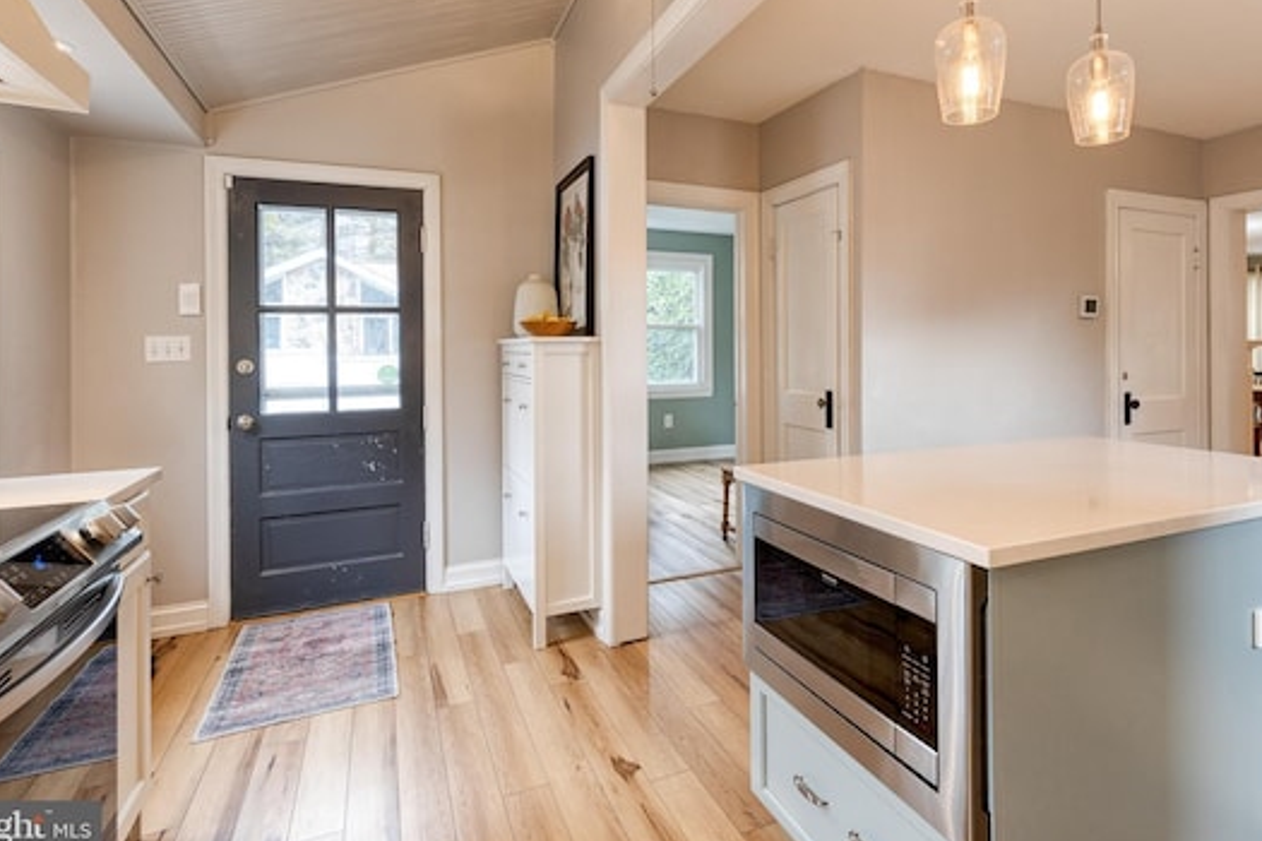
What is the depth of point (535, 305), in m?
3.131
